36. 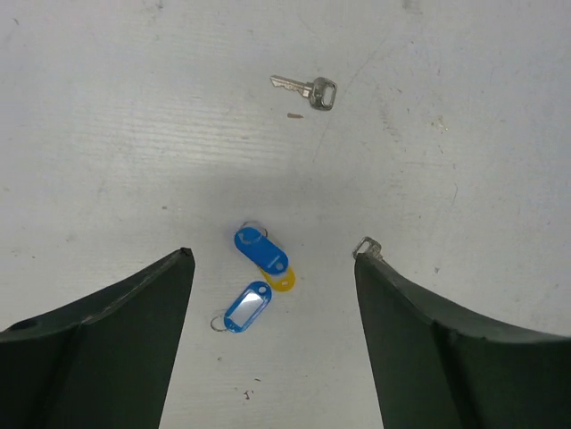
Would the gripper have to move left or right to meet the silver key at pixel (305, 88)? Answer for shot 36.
Right.
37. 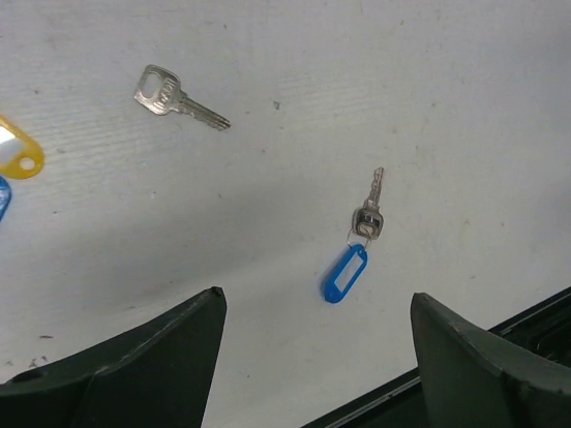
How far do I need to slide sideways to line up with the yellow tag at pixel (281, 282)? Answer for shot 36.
Right: 0.2 centimeters.
